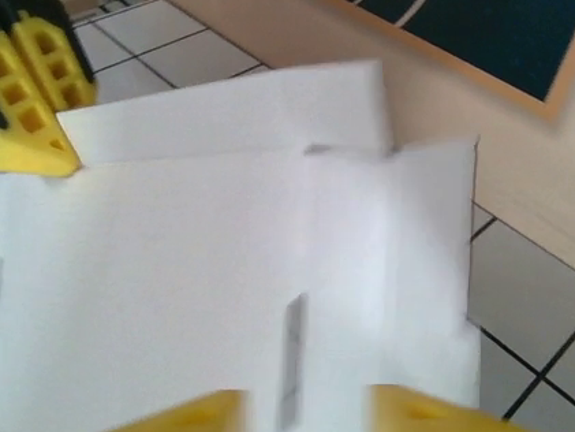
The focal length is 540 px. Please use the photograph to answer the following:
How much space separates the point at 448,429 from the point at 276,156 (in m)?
0.11

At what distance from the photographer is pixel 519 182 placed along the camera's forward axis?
1.340 ft

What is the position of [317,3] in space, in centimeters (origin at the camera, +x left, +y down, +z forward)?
(-2.7, -19.1, 48.4)

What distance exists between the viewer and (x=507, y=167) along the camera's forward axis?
41.1 cm

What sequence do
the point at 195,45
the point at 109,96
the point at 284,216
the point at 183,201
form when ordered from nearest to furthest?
1. the point at 284,216
2. the point at 183,201
3. the point at 109,96
4. the point at 195,45

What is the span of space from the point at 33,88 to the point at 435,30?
0.967ft

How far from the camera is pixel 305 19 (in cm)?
50.8

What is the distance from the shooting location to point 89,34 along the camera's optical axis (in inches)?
24.58

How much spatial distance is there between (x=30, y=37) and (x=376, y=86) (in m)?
0.16

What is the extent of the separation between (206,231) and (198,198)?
0.041 ft

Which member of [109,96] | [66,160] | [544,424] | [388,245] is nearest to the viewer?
[388,245]

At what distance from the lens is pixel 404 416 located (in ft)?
0.25

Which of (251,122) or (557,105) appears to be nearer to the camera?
(251,122)

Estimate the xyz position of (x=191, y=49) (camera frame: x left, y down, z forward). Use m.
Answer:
(0.107, -0.187, 0.607)

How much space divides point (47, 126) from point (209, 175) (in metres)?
0.08

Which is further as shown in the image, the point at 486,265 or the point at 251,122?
the point at 486,265

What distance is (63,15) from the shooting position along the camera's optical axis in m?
0.24

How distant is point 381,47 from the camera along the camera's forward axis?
45.1 centimetres

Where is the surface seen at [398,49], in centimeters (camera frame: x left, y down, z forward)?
(-9.1, -13.6, 43.9)

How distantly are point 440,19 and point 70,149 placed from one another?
28.8 centimetres

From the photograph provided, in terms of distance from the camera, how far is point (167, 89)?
555 millimetres

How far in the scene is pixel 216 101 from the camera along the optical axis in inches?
6.77

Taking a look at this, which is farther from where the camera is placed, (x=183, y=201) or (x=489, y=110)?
(x=489, y=110)
